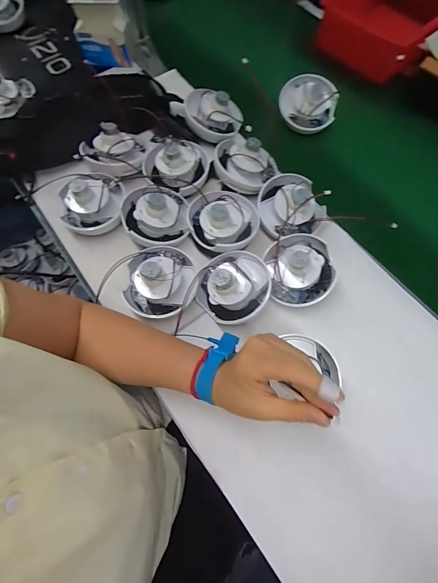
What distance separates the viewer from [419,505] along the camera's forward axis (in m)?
0.445

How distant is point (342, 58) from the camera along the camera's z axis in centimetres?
64.7

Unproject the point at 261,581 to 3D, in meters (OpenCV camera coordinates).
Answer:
(0.072, 0.481, 0.516)

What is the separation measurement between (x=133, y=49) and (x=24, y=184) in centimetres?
34.8

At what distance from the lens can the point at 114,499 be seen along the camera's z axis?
259 mm

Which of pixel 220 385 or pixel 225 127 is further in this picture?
pixel 225 127

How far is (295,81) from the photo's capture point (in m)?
0.561

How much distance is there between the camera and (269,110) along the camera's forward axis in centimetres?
59.0

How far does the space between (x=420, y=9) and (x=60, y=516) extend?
3.863ft

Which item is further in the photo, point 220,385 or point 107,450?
point 220,385

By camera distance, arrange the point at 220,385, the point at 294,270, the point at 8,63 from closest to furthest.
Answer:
the point at 220,385 → the point at 294,270 → the point at 8,63

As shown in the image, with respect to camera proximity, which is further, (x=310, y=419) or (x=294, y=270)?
(x=294, y=270)

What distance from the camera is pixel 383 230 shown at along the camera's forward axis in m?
0.697

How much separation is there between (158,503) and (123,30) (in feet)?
2.573

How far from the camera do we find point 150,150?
51.8 centimetres

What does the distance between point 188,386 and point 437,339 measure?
1.389ft

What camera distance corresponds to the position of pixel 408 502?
453 mm

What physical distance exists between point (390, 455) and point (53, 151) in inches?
29.29

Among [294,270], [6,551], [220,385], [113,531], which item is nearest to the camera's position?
[6,551]

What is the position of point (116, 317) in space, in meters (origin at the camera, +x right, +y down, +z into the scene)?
(-0.127, 0.032, 0.394)

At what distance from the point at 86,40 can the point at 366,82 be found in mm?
549

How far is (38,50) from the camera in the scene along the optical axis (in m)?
0.643

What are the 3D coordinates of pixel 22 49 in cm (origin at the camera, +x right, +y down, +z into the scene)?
(-38.9, -48.4, 63.4)
